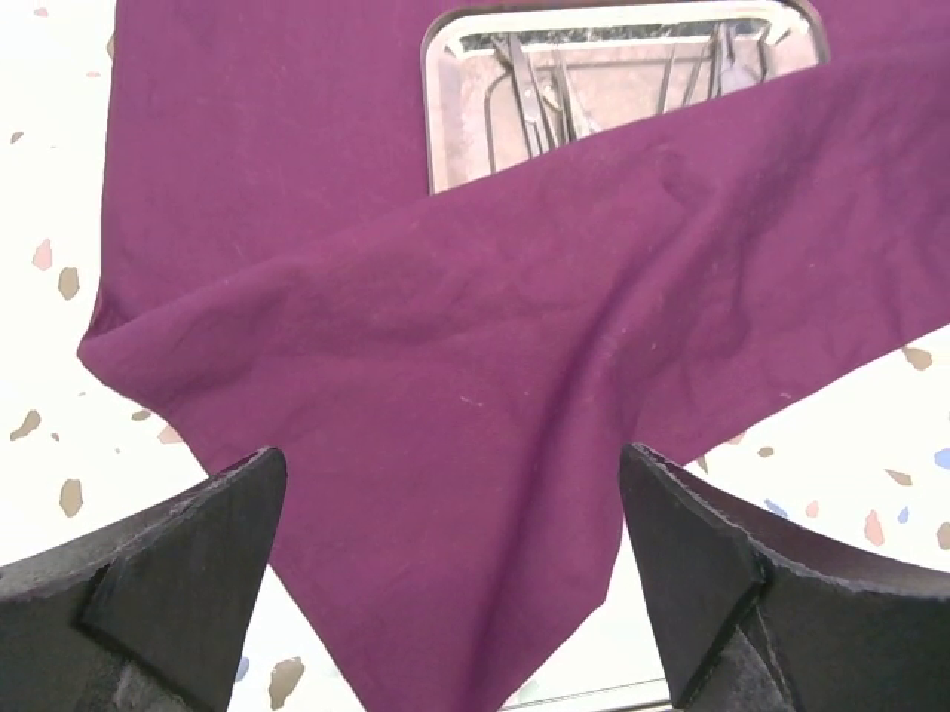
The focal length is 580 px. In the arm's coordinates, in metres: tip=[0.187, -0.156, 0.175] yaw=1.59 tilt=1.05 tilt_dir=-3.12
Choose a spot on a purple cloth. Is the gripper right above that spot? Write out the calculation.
Purple cloth: at (450, 356)
Spot straight below the gripper: (463, 471)
Error right in the picture ≈ -0.008 m
Error up in the picture ≈ 0.062 m
Picture right, in the arm's axes = (cos(yaw), sin(yaw)) = (cos(1.59), sin(1.59)) = (-0.019, 1.000)
Picture up, in the arm's axes = (-sin(yaw), cos(yaw)) = (-1.000, -0.019)
Move = error right · picture right + error up · picture up = -0.008 · (-0.019, 1.000) + 0.062 · (-1.000, -0.019) = (-0.062, -0.009) m
Goal = tip + move = (0.187, -0.156) + (-0.062, -0.009) = (0.125, -0.165) m
Distance to move = √((-0.062)² + (-0.009)²) = 0.063 m
Lined up (within 0.02 m)? 0.063 ≥ 0.02, so no
